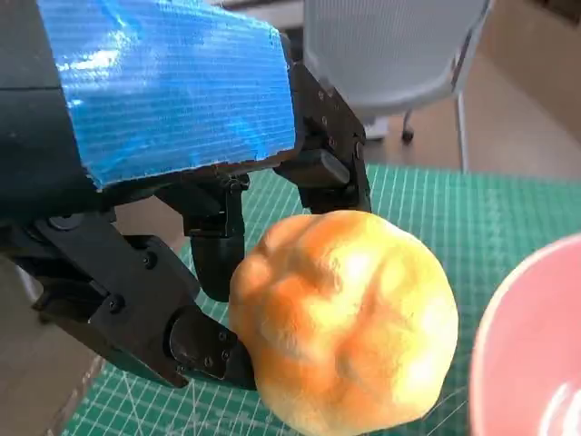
depth of the spot at (543,257) relative to the spot at (22,104), how much more

114 millimeters

distance from camera to the spot at (503,133)?

1436 millimeters

How much extra depth does the spot at (556,154) have over the spot at (362,377)?

1232 millimeters

From where this photo was taken, how far away is the spot at (420,151)?

1330 millimeters

